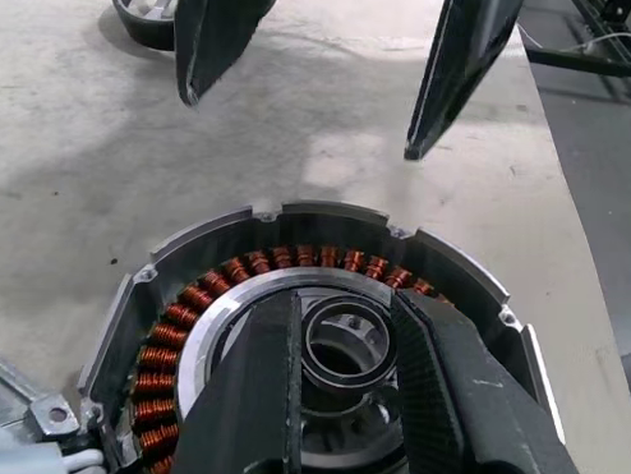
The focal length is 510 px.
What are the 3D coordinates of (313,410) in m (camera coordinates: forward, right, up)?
(0.098, 0.000, -0.034)

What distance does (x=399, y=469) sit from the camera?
0.313ft

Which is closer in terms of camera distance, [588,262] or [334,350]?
[334,350]

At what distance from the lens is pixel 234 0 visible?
134 mm

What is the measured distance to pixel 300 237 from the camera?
13.4cm

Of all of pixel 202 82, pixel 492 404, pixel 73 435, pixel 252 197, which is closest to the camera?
pixel 492 404

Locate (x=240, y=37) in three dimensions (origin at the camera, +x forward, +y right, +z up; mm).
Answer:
(141, -21, 55)

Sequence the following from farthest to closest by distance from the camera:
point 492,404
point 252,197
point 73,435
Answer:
point 252,197 → point 73,435 → point 492,404

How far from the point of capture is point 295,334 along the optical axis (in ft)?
0.272

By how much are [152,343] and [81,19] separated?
217 millimetres

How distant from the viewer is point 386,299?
0.120 metres

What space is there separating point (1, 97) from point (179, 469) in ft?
0.664

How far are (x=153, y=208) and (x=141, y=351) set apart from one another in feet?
0.236

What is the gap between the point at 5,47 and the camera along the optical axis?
0.759 ft

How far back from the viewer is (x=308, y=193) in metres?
0.189

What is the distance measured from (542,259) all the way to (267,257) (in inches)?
4.27

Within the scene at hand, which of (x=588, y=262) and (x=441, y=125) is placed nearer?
(x=441, y=125)

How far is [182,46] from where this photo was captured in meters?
0.115

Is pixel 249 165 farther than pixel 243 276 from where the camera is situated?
Yes

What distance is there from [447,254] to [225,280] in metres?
0.056

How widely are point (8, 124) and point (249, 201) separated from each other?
0.102 metres

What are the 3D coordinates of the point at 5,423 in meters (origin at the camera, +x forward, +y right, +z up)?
(0.084, -0.055, -0.033)

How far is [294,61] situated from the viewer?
0.839 feet
